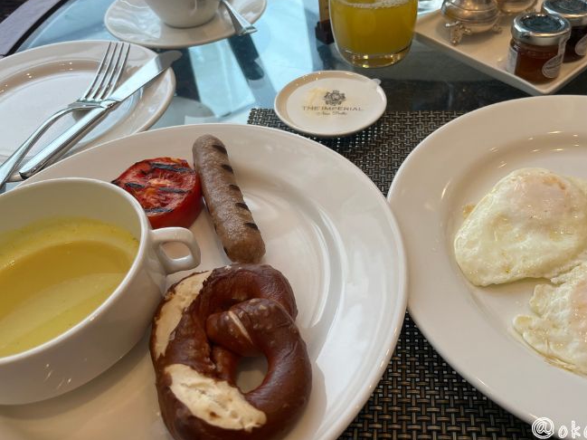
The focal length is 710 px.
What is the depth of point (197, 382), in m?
0.334
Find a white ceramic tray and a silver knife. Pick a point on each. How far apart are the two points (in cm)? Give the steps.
White ceramic tray: pixel (498, 46), depth ~ 58.5 cm
Silver knife: pixel (99, 112), depth ~ 49.0 cm
Offset across the image ~ 30.1 cm
Depth offset = 58.5 - 49.0 = 9.5 cm
Straight-line distance = sqrt(offset across the image**2 + depth offset**2) = sqrt(30.1**2 + 9.5**2) = 31.6 cm
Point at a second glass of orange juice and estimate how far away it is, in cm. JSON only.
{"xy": [373, 1], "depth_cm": 55.4}
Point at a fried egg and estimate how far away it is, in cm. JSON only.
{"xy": [535, 225], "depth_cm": 43.6}
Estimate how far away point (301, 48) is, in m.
0.626
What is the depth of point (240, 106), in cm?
56.1
